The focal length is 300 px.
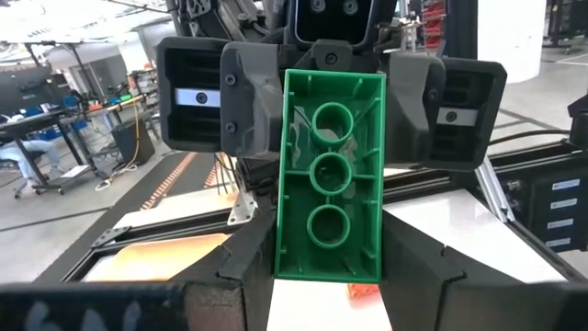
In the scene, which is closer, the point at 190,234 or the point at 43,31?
the point at 190,234

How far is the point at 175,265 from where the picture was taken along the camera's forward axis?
1.558 ft

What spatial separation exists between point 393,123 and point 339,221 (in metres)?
0.047

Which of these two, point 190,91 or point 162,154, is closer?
point 190,91

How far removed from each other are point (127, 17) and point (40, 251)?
362.0 cm

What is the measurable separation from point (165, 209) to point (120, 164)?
3736 mm

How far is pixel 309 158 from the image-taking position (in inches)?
4.00

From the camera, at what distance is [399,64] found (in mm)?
136

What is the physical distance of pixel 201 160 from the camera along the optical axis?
11.506 ft

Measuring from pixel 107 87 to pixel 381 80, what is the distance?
5.298 meters

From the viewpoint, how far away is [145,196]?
2.916 meters

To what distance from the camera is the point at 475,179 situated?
0.510 metres

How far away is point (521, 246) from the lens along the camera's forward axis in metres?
0.382

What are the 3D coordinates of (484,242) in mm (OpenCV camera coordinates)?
(258, 101, 404)

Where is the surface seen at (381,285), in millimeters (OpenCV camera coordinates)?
(26, 36, 90)

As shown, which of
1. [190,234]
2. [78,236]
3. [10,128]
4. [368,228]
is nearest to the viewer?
[368,228]

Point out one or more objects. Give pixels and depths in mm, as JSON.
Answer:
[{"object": "green block", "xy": [330, 174], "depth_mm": 100}]

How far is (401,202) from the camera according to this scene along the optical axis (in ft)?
1.739
